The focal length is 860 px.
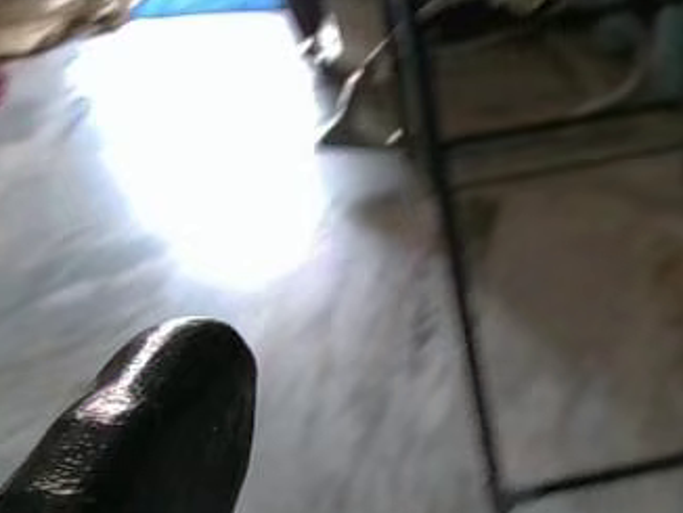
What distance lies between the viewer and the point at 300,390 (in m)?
1.137

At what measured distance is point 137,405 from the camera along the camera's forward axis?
80mm

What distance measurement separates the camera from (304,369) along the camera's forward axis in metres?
1.168

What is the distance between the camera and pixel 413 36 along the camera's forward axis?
782 millimetres

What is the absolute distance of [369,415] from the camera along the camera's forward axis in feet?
3.537

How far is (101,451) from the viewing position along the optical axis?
0.237 feet

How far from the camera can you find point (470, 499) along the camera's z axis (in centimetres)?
94.7

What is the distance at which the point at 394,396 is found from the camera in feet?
3.595

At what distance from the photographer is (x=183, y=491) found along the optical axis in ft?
0.266
